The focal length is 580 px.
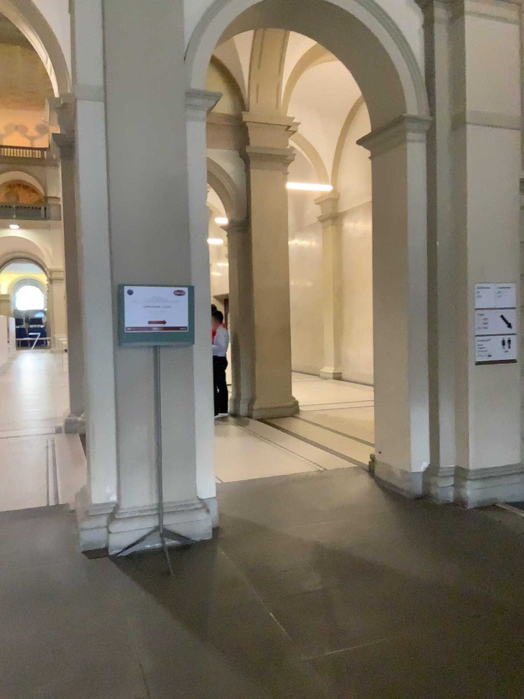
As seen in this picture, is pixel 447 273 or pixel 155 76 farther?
pixel 447 273

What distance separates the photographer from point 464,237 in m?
4.78

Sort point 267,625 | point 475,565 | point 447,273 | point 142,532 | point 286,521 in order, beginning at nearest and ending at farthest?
1. point 267,625
2. point 475,565
3. point 142,532
4. point 286,521
5. point 447,273

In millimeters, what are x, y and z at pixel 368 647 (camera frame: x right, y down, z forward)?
(505, 1432, 2744)

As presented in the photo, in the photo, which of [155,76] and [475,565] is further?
[155,76]

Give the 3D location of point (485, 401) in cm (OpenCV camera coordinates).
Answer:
(187, 50, 487)

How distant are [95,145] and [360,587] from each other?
337cm

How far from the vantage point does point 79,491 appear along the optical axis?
480 centimetres

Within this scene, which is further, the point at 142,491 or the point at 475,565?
the point at 142,491

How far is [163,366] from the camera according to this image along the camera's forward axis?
4.12 meters

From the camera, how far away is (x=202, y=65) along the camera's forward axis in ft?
14.0

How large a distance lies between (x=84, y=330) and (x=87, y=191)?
990 millimetres

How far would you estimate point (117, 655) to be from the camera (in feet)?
8.93

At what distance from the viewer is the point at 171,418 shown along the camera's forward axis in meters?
4.17

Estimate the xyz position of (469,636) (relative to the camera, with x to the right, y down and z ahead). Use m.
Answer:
(1.01, 1.42, 2.82)

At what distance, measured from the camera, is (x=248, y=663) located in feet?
8.69

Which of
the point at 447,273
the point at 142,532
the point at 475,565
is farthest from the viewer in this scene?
the point at 447,273

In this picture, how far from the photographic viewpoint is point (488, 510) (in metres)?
4.57

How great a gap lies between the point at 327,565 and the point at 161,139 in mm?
3033

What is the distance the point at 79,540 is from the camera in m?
4.04

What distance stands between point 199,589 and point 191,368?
1.50 m

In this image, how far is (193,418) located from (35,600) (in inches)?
61.2

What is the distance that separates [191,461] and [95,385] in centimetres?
88
